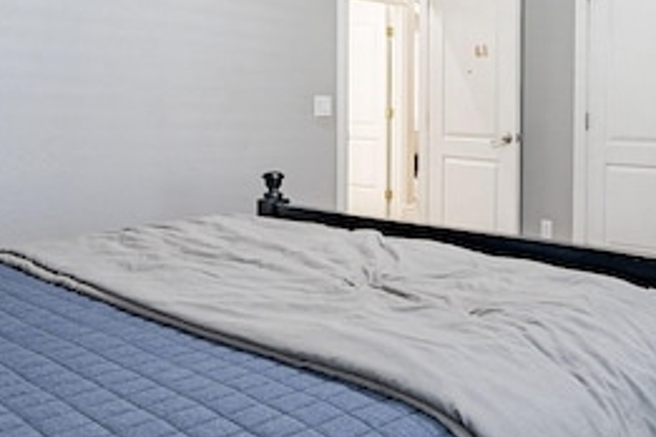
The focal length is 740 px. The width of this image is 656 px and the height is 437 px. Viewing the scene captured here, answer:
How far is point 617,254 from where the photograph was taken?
164 centimetres

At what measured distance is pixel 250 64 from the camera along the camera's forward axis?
3.73m

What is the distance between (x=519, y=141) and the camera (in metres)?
4.33

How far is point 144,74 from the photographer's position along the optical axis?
3.39m

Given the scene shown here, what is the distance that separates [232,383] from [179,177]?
97.4 inches

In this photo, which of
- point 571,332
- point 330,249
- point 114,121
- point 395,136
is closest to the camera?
point 571,332

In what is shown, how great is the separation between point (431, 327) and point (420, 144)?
3.65m

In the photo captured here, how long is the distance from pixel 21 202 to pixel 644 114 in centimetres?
294

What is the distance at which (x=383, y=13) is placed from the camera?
6.15 meters

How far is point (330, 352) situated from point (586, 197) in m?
3.27

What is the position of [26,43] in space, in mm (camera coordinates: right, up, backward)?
(-1124, 690, -3057)

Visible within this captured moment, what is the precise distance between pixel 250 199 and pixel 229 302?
230 cm

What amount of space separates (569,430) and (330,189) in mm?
3186

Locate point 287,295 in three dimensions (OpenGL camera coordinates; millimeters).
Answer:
(-69, -149, -1603)

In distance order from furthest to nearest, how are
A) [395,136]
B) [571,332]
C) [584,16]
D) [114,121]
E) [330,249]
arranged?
[395,136] > [584,16] > [114,121] > [330,249] > [571,332]

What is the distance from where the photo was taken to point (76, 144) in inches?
127

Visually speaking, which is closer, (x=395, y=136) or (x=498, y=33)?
(x=498, y=33)

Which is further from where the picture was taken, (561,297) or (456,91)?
(456,91)

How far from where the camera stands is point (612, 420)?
1.09 m

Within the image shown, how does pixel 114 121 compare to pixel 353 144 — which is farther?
pixel 353 144

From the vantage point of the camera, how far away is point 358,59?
20.7 feet

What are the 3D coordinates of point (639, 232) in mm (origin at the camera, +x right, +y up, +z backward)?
(1709, -90, -3856)

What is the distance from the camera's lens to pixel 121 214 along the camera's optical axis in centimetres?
340
